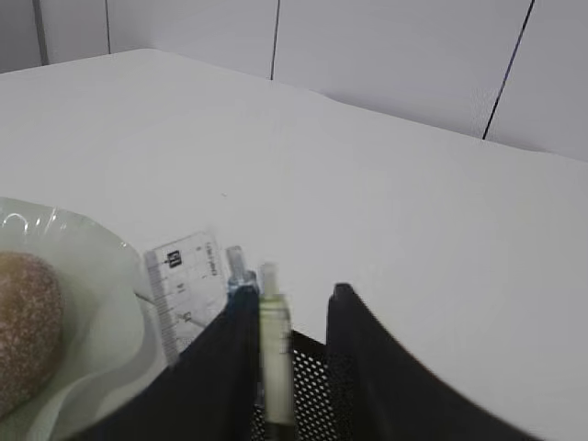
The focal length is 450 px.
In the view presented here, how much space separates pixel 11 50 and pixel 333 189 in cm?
94.1

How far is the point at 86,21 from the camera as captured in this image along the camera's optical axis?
1.01 metres

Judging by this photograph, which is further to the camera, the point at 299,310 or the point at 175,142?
the point at 175,142

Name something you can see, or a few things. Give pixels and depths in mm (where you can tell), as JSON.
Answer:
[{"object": "clear ruler", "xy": [184, 287]}, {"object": "pen holder", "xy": [318, 378], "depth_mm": 169}, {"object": "pale green pen", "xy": [273, 343]}]

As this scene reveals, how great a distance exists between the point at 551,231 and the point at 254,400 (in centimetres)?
47.6

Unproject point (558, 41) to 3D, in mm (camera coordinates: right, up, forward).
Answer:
(374, 229, 647)

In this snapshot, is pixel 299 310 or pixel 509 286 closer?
pixel 299 310

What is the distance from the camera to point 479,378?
0.977 feet

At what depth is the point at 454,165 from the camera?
61.4 cm

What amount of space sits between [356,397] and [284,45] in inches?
32.25

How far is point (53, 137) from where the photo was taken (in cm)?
53.4

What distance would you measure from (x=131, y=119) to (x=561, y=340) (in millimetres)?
543

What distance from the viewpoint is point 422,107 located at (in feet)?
2.53

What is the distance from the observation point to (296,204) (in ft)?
1.54

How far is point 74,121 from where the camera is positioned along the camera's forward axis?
1.907 feet

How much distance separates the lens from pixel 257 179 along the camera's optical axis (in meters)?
0.51

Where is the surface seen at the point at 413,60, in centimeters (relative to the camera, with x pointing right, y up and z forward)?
(19.4, 23.4, 74.3)

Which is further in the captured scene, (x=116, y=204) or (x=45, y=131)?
(x=45, y=131)
